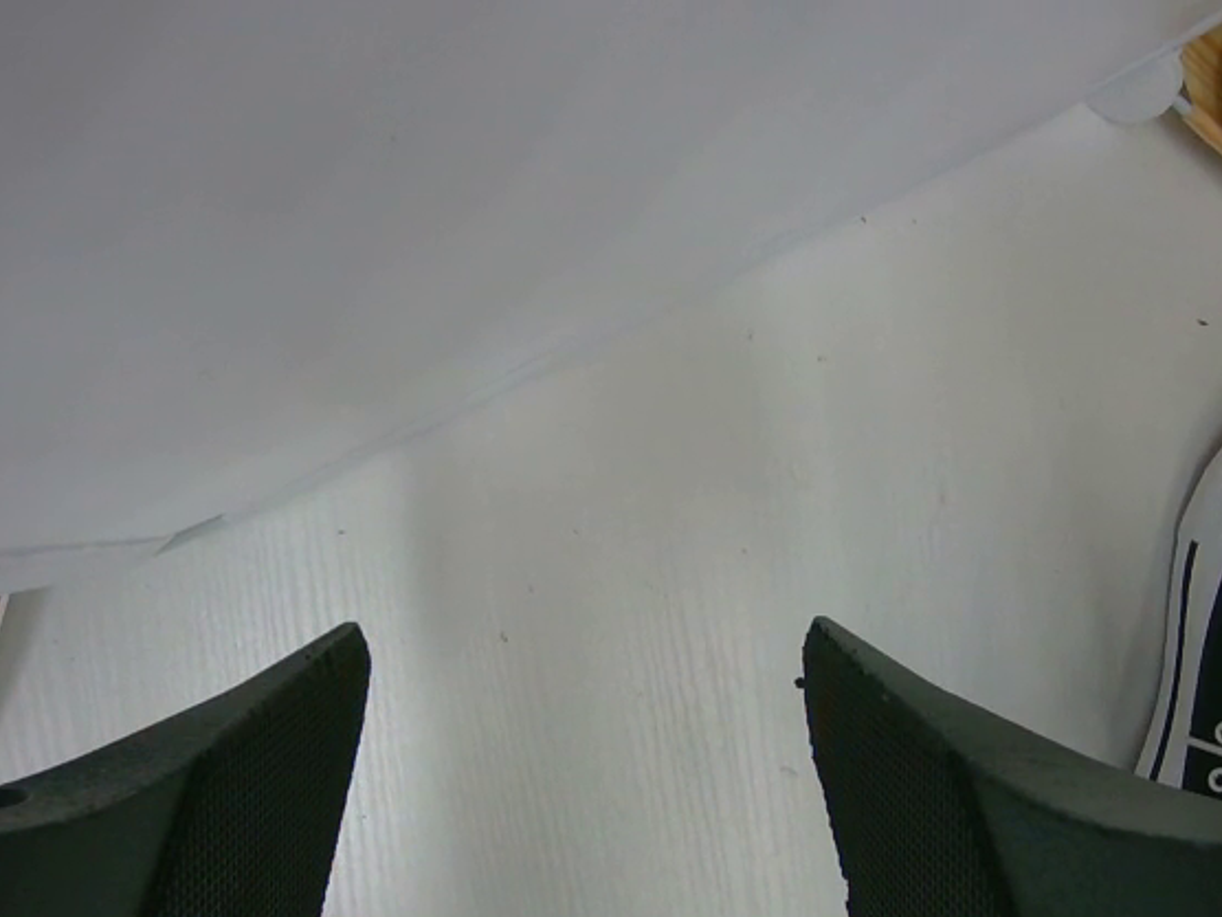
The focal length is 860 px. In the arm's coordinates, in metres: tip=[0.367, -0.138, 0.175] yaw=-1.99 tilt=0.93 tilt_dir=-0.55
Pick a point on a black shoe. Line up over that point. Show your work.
Black shoe: pixel (1214, 737)
Going straight down, the gripper lands at: (508, 599)
Error right in the image ≈ 0.267 m
Error up in the image ≈ -0.055 m
Image right, in the arm's axes = (cos(yaw), sin(yaw)) = (cos(-1.99), sin(-1.99)) = (-0.407, -0.913)
Image up, in the arm's axes = (-sin(yaw), cos(yaw)) = (0.913, -0.407)
Move = error right × image right + error up × image up = 0.267 × (-0.407, -0.913) + (-0.055) × (0.913, -0.407) = (-0.159, -0.221) m
New position = tip + move = (0.367, -0.138) + (-0.159, -0.221) = (0.208, -0.359) m
Distance to move = √((-0.159)² + (-0.221)²) = 0.272 m
Already lined up (within 0.02 m)? 0.272 ≥ 0.02, so no
